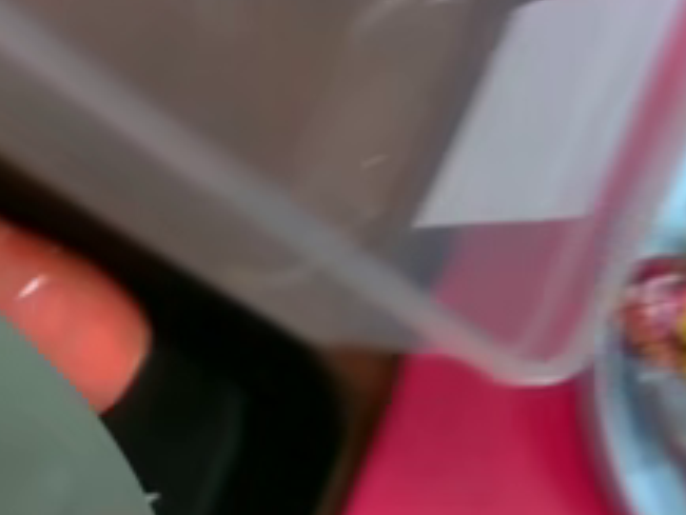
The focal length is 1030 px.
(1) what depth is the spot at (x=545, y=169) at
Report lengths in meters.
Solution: 0.286 m
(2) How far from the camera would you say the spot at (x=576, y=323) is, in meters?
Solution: 0.242 m
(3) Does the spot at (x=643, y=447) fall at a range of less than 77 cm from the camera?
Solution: Yep
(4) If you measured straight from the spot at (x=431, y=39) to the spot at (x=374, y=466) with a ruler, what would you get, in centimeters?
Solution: 13.8 cm
